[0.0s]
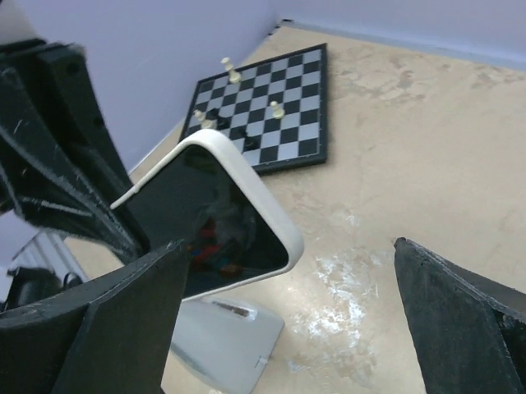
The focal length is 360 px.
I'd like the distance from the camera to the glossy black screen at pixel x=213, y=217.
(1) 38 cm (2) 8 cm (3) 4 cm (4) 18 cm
4
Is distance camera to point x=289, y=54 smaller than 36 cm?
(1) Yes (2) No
2
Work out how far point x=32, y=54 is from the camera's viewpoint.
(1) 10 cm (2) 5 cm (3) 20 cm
3
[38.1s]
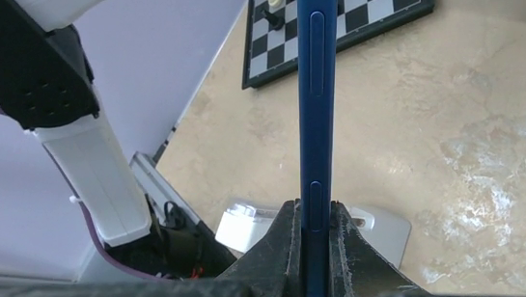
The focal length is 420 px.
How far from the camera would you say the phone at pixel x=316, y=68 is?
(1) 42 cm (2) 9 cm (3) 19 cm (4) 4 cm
2
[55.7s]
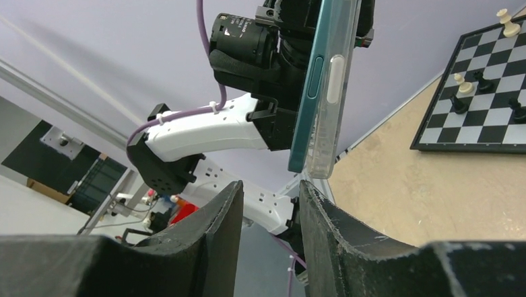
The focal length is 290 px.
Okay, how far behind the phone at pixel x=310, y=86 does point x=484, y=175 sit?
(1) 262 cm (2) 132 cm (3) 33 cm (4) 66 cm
3
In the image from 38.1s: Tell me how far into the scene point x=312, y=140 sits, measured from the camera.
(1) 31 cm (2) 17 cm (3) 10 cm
3
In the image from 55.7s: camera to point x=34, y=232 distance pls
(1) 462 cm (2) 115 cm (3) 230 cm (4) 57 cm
3
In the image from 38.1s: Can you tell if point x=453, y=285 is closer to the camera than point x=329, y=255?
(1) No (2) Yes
1
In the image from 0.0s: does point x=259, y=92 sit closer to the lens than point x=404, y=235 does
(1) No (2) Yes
1
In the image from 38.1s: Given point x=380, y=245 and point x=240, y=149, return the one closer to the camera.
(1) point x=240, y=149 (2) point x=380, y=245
2
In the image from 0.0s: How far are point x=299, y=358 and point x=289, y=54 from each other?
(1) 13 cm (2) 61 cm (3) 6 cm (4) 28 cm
2
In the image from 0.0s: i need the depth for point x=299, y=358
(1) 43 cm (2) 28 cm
1
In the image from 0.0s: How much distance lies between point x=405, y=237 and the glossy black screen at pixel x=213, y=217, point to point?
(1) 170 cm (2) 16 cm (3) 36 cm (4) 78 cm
3
